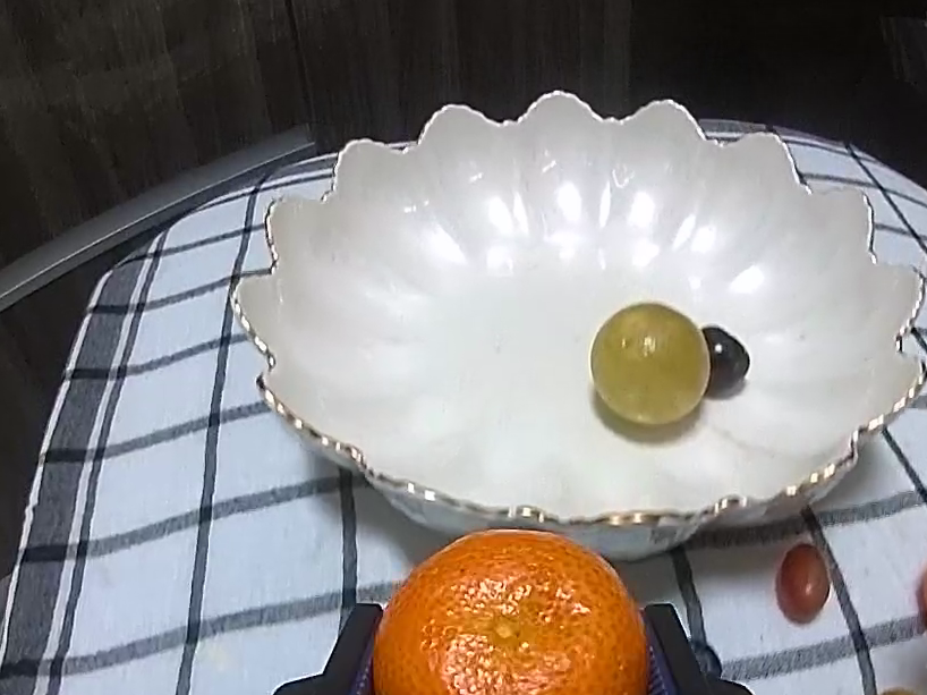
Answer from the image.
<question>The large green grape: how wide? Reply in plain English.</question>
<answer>For the large green grape, the width is 1.8 inches.</answer>
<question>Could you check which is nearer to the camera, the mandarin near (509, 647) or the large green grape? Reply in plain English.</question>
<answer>Between the mandarin near (509, 647) and the large green grape, the lens is nearest to the mandarin.</answer>
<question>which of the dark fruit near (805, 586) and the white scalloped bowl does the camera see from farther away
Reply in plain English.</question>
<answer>As for the dark fruit near (805, 586) and the white scalloped bowl, the farther away is the white scalloped bowl.</answer>
